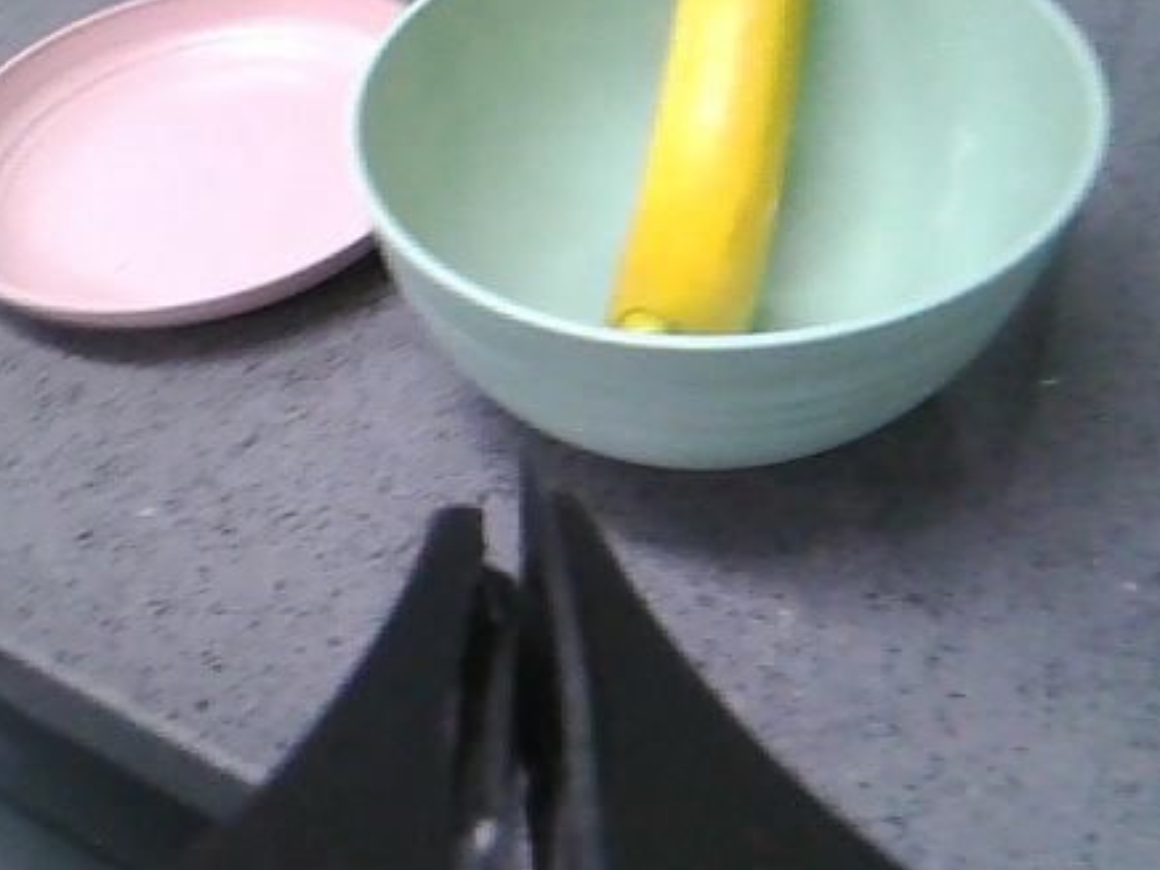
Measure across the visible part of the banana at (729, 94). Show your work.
Real span ≈ 3.9 cm
Opposite edges: (663, 80), (793, 108)
Span in pixels = √((793 − 663)² + (108 − 80)²) = 133 px
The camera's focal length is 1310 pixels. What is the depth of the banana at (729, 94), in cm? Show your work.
Distance = focal length × real span / span in pixels = 1310 × 3.9 / 133 = 38.4 cm
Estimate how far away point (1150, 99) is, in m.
0.486
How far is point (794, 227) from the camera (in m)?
0.428
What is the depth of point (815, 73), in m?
0.429
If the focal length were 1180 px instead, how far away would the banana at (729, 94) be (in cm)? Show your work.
Distance = focal length × real span / span in pixels = 1180 × 3.9 / 133 = 34.6 cm
